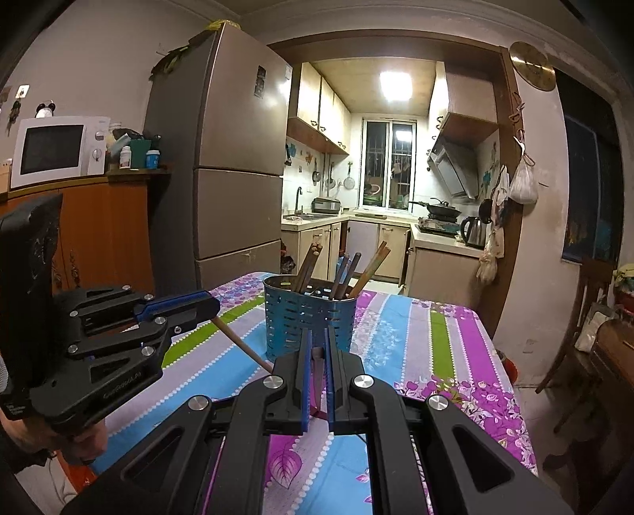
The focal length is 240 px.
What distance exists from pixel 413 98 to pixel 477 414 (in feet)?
10.04

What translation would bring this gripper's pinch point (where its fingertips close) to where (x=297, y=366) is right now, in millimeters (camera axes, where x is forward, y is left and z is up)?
(-36, 8, -3)

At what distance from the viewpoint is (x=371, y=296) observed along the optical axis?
70.2 cm

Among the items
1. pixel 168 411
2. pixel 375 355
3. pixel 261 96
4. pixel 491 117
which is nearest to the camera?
pixel 168 411

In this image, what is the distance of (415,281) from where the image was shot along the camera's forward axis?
4.884ft

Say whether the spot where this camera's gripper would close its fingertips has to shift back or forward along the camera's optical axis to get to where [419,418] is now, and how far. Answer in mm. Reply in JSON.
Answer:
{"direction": "back", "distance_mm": 65}

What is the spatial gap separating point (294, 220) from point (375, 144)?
6.733 ft

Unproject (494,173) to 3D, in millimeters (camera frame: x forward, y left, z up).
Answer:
(1263, -1243, 671)

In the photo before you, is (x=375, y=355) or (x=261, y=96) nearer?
(x=375, y=355)

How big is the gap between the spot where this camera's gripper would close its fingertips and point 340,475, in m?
0.20

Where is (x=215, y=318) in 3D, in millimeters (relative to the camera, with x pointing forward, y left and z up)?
(169, 74, -37)

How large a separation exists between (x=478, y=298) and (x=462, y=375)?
4.254 ft

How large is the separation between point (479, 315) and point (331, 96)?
2549mm

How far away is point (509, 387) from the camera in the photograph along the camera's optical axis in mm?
294

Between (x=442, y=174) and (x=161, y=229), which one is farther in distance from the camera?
(x=442, y=174)

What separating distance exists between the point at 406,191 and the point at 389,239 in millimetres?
918

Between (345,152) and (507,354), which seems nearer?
(507,354)

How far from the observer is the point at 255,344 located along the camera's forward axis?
1.445 ft

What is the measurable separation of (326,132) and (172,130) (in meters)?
1.83

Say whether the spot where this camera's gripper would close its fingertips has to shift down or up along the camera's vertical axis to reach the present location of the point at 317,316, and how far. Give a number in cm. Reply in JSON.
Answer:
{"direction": "down", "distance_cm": 3.0}

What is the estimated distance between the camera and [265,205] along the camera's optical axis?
1.15 m

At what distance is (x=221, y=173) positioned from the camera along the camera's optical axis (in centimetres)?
84.7

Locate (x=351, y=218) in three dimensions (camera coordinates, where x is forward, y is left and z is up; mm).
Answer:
(2993, -452, 641)

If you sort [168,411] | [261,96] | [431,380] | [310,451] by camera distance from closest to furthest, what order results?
[310,451], [168,411], [431,380], [261,96]

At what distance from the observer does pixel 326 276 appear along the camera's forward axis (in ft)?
8.16

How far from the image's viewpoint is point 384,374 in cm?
36.7

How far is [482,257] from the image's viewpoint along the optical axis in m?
1.15
